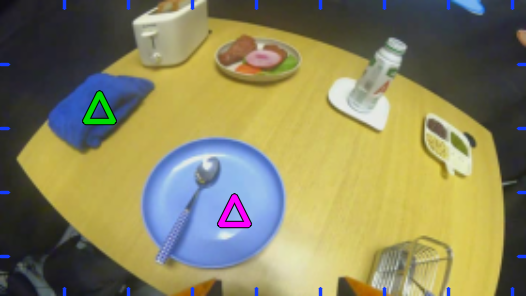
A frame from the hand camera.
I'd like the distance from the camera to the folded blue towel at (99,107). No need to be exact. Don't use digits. three hundred fifty-one millimetres
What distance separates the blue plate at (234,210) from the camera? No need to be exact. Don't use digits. three hundred nineteen millimetres
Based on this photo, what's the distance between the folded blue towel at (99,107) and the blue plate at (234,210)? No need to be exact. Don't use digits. three hundred nineteen millimetres
